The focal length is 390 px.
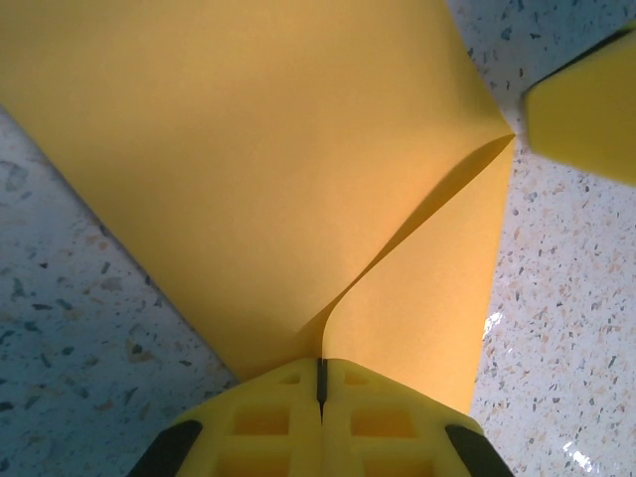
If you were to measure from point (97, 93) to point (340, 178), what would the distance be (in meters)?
0.052

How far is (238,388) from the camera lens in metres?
0.074

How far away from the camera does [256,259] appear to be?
0.085 metres

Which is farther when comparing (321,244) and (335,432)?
(321,244)

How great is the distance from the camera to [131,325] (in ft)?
0.251

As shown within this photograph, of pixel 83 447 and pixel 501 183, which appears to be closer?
pixel 83 447

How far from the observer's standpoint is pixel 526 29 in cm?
11.1

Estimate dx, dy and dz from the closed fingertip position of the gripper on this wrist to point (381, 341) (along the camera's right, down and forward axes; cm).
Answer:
(1.5, -0.7, 0.8)

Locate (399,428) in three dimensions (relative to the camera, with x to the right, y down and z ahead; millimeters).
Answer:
(15, 35, 71)

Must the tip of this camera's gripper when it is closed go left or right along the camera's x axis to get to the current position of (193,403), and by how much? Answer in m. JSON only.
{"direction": "left", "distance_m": 0.028}

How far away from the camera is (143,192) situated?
75 mm

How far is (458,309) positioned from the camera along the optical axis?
4.38 inches

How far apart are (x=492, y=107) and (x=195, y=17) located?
8.1cm

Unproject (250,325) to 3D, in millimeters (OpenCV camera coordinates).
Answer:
(-15, 19, 86)

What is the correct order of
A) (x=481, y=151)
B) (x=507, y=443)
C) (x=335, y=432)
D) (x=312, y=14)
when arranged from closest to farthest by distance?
1. (x=335, y=432)
2. (x=312, y=14)
3. (x=481, y=151)
4. (x=507, y=443)

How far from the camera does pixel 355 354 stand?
0.099 m

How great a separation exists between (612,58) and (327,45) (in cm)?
5.5

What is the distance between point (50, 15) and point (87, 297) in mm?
50

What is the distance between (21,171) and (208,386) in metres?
0.055

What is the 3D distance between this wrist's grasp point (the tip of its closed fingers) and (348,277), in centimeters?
2.5

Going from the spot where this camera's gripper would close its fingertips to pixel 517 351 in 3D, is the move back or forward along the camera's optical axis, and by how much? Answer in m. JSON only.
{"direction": "forward", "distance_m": 0.033}

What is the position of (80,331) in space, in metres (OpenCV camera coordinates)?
(-0.045, 0.018, 0.073)

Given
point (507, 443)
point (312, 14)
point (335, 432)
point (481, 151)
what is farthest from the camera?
point (507, 443)

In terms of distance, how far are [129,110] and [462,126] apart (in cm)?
8.1

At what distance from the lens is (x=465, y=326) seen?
114mm

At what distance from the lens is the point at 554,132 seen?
82 mm
